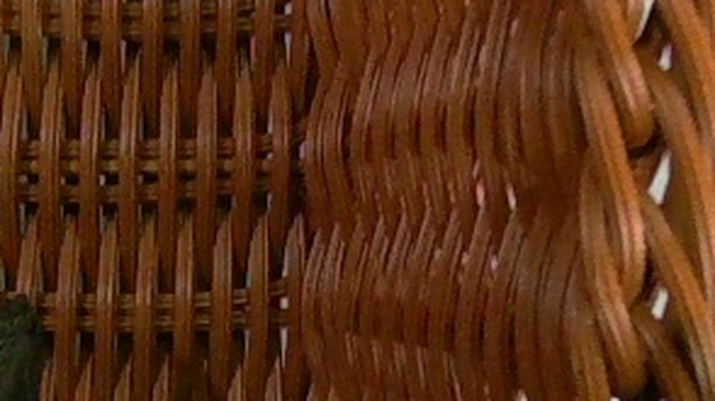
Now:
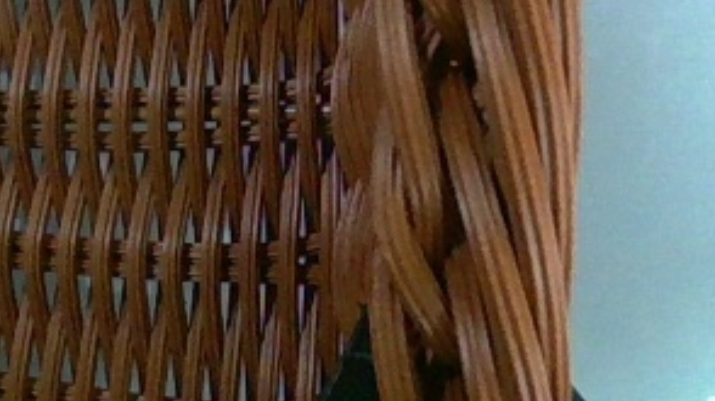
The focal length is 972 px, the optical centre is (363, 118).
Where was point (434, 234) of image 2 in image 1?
moved
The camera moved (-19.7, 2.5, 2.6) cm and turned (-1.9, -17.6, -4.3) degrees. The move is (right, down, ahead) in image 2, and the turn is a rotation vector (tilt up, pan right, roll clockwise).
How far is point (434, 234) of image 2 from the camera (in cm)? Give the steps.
Match in image 1: it moved, so can't triangulate
Depth ≈ 7.0 cm
